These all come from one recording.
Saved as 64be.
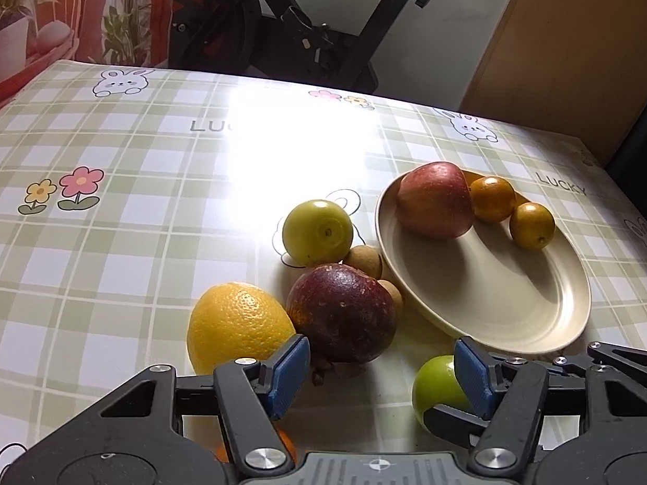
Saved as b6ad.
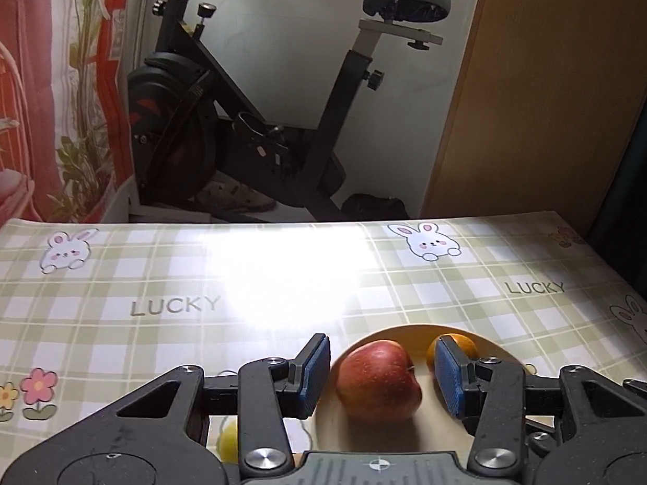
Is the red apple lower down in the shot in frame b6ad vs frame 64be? yes
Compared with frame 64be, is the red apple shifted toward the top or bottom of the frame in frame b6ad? bottom
